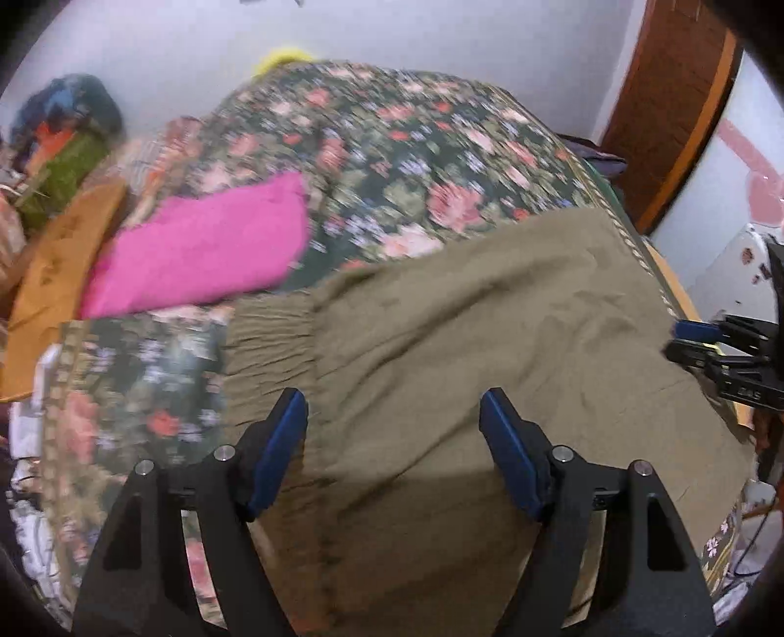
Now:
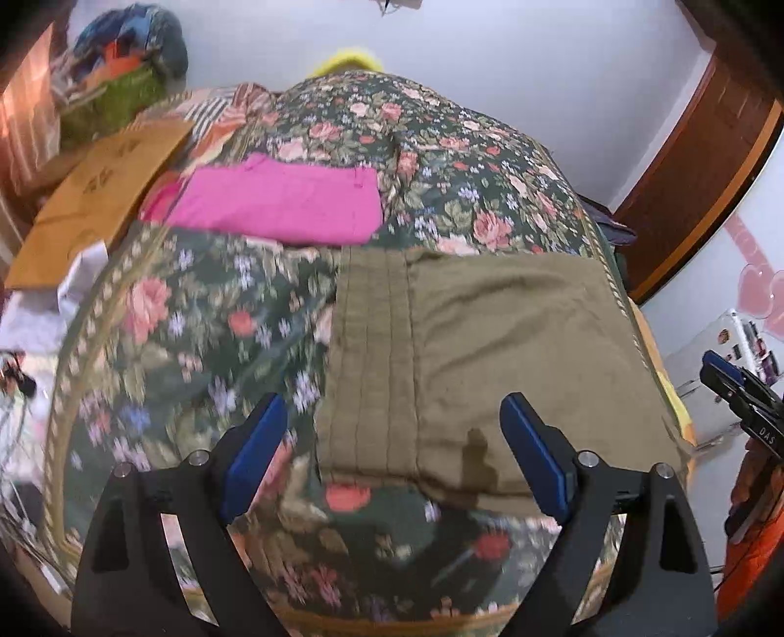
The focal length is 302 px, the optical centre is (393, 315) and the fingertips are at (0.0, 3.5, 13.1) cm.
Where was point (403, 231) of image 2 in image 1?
[336, 242]
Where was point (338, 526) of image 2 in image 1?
out of view
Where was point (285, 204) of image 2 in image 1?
[194, 253]
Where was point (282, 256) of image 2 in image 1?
[197, 323]
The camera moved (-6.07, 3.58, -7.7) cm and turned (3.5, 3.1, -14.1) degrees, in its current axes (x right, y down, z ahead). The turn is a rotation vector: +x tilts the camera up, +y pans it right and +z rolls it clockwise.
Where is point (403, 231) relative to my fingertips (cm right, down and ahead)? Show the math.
In image 1: (336, 242)
Lens distortion: small
Corrected for the turn = (336, 242) rotated by (-3.5, -3.1, 14.1) degrees = (337, 247)
Shift in x = 337 - 403 = -66 px
Pixels from centre = 337 - 393 = -56 px
Depth = (focal length * move right - pixels from centre * move ahead) / shift = (302 * (-6.07) - (-56) * (-7.7)) / (-66) = (-1833.14 - 431.2) / (-66) = -2264.34 / (-66) = 34.3 cm
Right of the camera ≈ 1.2 cm
Down from the camera ≈ -9.9 cm
From the fingertips = (right, down, depth) - fingertips = (1.2, -9.9, 34.3) - (0.0, 3.5, 13.1) = (1.2, -13.4, 21.2) cm
If I closed now, would that point be between the fingertips? no
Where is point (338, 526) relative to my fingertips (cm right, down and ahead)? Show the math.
In image 1: out of view, so can't triangulate
Depth by eye ≈ 13.7 cm
Right of the camera ≈ -3.1 cm
Down from the camera ≈ 11.8 cm
From the fingertips = (right, down, depth) - fingertips = (-3.1, 11.8, 13.7) - (0.0, 3.5, 13.1) = (-3.1, 8.3, 0.6) cm
If I closed now, would that point be between the fingertips? no
